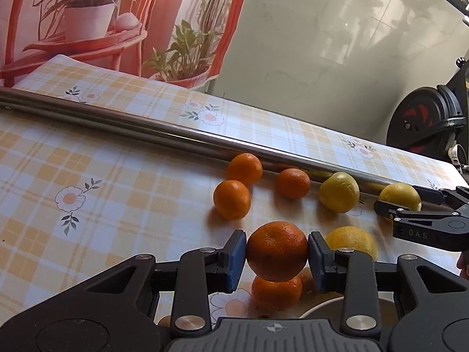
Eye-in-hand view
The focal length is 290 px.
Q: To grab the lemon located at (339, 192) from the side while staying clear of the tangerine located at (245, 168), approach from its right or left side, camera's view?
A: Right
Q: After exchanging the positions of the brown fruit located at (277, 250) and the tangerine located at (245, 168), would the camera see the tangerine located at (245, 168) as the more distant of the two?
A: No
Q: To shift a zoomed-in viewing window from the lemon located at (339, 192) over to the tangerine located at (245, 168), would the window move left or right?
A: Left
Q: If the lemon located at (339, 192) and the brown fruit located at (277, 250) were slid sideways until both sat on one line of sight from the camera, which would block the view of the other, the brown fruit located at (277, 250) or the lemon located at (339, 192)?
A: The brown fruit
